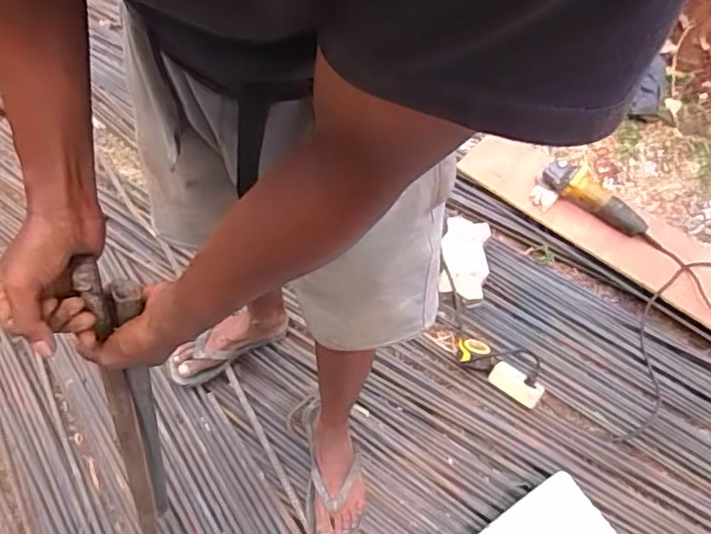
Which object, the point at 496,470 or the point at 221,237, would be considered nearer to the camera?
the point at 221,237

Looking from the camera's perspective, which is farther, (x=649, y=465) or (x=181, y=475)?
(x=649, y=465)

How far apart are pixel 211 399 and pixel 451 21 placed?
1.22 metres

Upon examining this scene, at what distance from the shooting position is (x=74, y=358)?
1.34 metres

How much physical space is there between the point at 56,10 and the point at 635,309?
4.801ft

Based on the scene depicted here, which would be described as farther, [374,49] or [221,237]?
[221,237]

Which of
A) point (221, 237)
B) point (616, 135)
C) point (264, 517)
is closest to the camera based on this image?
point (221, 237)

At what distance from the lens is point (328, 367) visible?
1046mm

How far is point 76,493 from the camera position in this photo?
124.0cm

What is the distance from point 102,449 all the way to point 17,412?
0.22 metres

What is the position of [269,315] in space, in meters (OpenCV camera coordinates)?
(-0.188, 0.106, 1.319)

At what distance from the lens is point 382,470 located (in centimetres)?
128.3

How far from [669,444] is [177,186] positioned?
4.069 ft

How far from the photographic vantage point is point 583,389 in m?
1.47

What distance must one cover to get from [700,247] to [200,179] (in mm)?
1504

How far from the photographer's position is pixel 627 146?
6.423 feet

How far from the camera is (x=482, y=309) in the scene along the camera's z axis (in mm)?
1569

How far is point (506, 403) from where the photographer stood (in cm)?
140.2

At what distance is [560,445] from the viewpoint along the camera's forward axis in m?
1.38

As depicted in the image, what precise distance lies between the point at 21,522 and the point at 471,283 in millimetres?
1101

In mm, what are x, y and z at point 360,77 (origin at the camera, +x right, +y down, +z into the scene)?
(2, -79, 255)

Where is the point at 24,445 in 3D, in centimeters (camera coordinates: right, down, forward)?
(-70.8, 38.0, 128.3)

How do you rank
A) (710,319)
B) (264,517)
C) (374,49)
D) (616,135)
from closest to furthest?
(374,49) → (264,517) → (710,319) → (616,135)
